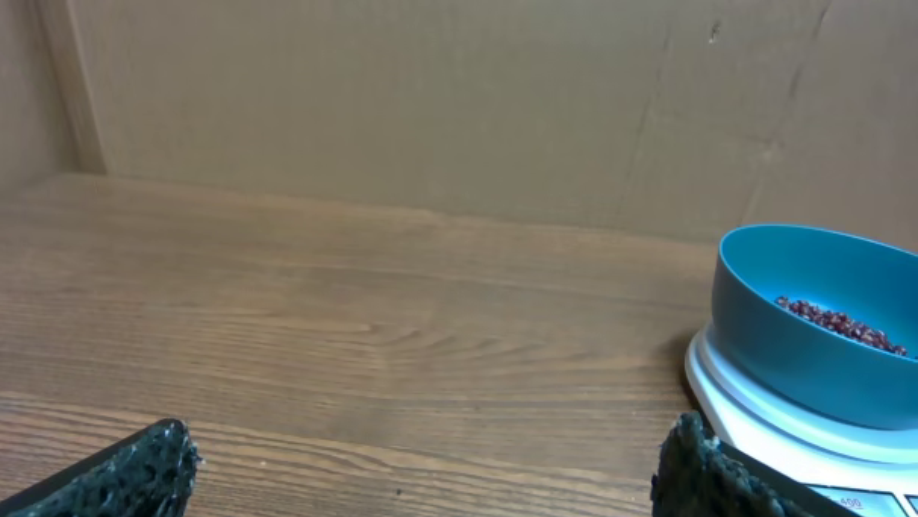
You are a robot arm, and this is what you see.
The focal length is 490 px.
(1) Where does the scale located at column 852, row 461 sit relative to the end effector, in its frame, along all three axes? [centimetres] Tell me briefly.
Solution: Approximately 24.0 cm right, 14.7 cm down and 13.3 cm forward.
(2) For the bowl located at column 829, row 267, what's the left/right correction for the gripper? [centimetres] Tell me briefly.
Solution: 30.1 cm right, roughly.
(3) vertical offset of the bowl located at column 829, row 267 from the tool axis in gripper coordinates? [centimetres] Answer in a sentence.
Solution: In the end effector's frame, the vertical correction needed to align with the bowl located at column 829, row 267 is 8.7 cm down.
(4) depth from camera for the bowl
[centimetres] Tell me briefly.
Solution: Roughly 37.1 cm from the viewpoint.
